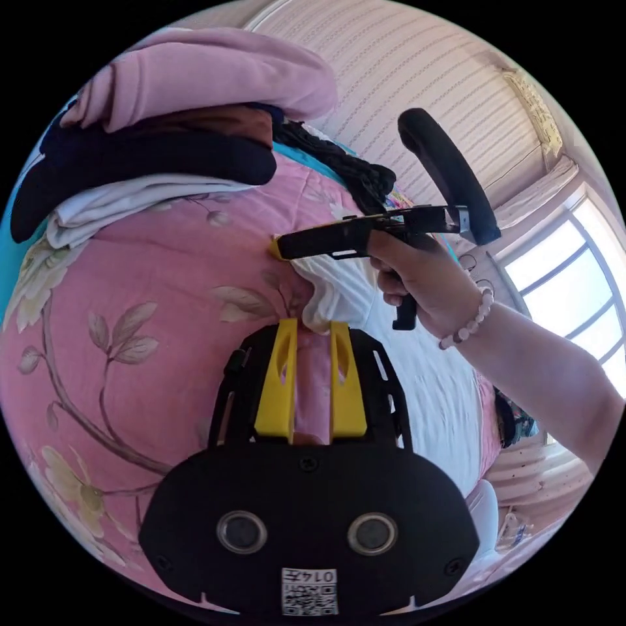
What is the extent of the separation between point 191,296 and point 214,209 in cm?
11.8

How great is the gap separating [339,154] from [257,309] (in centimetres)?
67.2

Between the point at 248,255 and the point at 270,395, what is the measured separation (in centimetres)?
14.1

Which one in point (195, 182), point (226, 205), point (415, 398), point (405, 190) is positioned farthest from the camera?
point (405, 190)

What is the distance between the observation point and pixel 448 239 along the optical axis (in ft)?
4.88

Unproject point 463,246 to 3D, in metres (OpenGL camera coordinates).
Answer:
(1.578, 0.784, -1.503)

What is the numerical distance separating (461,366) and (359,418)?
0.49m

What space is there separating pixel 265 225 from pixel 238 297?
0.11 metres

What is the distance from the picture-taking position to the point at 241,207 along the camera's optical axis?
19.1 cm

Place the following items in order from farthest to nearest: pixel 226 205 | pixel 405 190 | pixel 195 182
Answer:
pixel 405 190 → pixel 226 205 → pixel 195 182

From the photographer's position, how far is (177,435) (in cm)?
7.8

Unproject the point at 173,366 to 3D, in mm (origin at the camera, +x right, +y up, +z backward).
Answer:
(-93, -30, -95)

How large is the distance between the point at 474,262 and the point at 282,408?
2.34m

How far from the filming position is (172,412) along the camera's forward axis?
0.270 feet

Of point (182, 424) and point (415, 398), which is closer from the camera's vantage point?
point (182, 424)

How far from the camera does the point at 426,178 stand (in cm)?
121.0

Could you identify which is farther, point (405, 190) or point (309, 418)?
point (405, 190)

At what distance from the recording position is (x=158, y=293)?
106 millimetres

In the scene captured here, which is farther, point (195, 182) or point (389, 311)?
point (389, 311)

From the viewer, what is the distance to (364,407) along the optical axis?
6.8cm

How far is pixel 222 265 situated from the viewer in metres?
0.15

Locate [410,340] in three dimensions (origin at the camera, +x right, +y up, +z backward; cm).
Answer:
(15.8, -3.6, -28.4)

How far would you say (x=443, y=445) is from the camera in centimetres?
21.7
